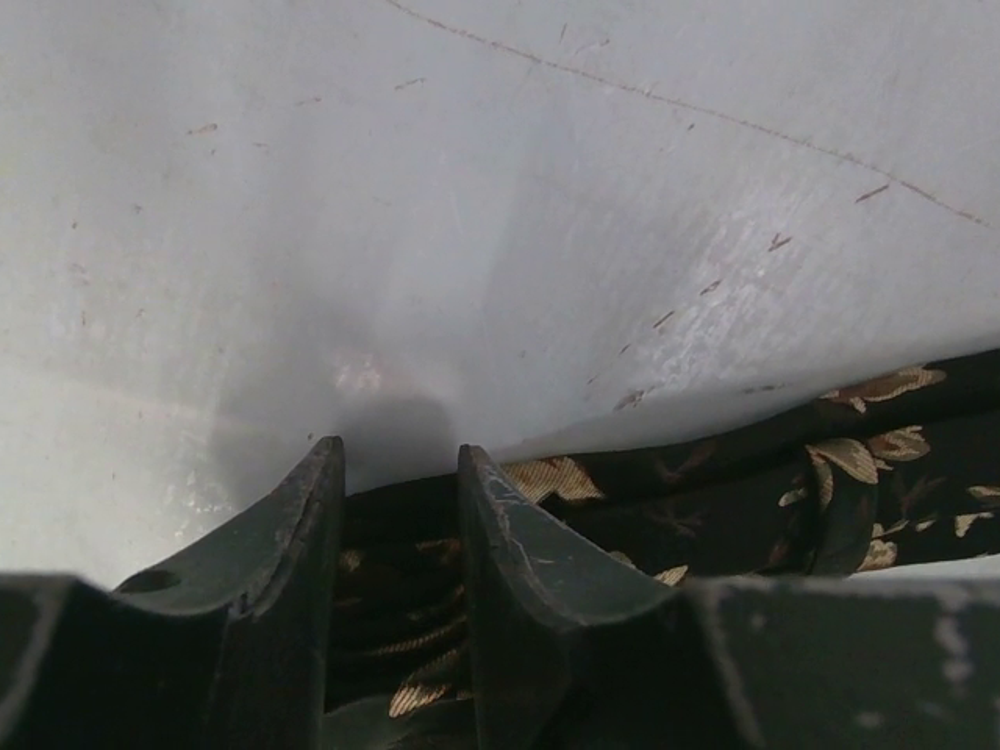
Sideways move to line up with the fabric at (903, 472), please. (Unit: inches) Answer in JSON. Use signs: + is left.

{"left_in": -4.8}

